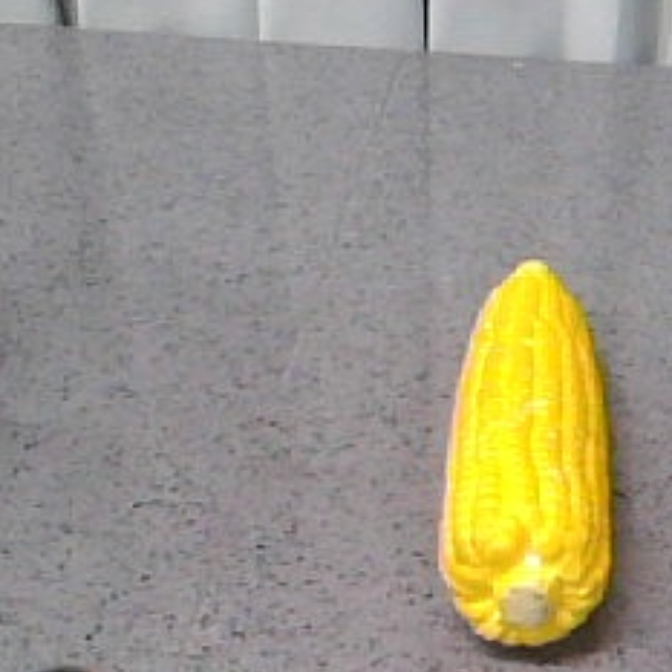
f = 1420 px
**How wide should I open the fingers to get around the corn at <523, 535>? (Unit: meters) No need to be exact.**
0.05 m.

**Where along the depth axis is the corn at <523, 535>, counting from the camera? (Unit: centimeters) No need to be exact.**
38 cm.

